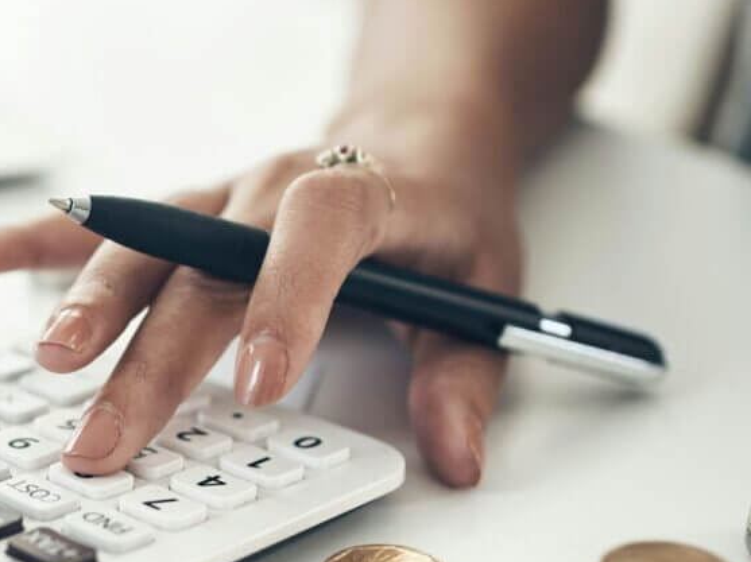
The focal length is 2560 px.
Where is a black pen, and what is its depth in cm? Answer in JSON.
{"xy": [379, 287], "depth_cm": 52.5}
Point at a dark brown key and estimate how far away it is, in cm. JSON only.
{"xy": [51, 550], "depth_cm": 43.7}
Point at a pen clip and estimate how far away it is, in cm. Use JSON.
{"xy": [580, 356], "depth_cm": 53.5}
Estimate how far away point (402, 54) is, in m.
0.677
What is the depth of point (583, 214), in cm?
66.0
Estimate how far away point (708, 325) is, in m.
0.583
